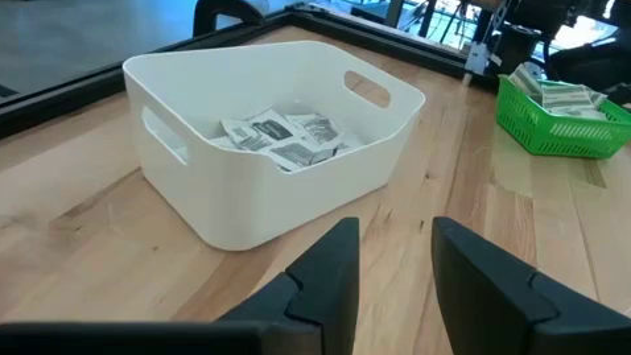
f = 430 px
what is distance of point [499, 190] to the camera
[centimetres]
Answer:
Approximately 40.4 cm.
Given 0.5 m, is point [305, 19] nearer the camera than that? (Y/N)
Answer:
N.
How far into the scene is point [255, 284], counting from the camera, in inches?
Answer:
Approximately 10.4 in.
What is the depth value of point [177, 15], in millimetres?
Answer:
Approximately 3372 mm.
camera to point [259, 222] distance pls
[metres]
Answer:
Approximately 0.268 m.
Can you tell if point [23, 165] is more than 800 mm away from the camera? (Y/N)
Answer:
N.
